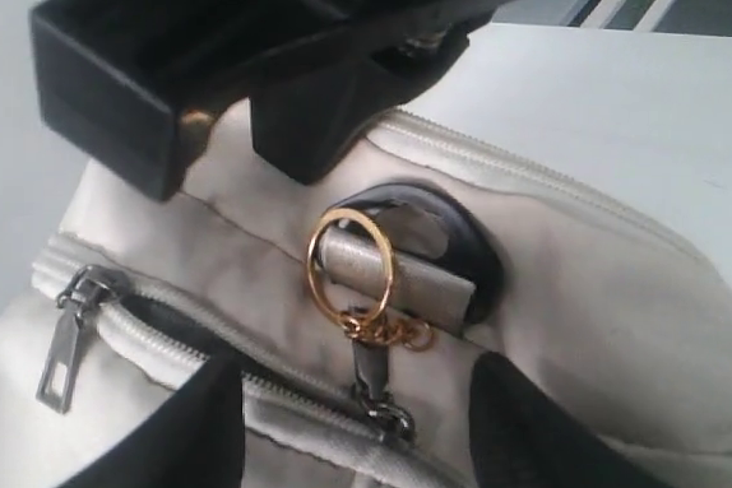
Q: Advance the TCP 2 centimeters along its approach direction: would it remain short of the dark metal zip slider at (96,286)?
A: yes
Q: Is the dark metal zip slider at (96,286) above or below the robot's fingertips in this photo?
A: above
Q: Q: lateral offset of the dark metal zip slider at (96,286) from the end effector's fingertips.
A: left: 5.9 centimeters
